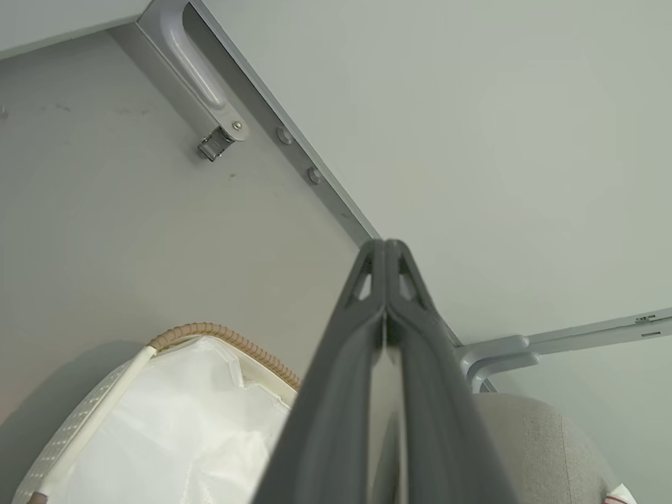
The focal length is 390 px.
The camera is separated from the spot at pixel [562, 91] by 50.9 cm.
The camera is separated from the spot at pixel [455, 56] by 53.0 cm.
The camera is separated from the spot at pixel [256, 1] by 57.5 cm.
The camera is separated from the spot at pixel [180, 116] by 61.7 cm.
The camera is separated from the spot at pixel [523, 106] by 54.2 cm.
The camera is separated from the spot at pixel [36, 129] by 46.2 cm.
